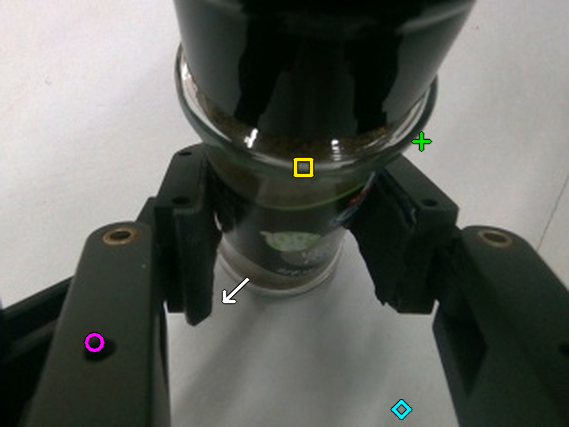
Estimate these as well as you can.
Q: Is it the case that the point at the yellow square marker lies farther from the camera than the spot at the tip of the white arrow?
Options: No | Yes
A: No
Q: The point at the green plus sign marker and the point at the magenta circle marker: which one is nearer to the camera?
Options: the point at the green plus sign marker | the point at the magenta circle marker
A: the point at the magenta circle marker
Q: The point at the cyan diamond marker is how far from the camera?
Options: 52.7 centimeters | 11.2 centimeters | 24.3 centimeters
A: 11.2 centimeters
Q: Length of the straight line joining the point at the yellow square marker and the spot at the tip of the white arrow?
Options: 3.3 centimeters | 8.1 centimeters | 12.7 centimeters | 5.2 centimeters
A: 8.1 centimeters
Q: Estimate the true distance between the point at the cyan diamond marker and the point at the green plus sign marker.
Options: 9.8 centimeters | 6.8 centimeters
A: 9.8 centimeters
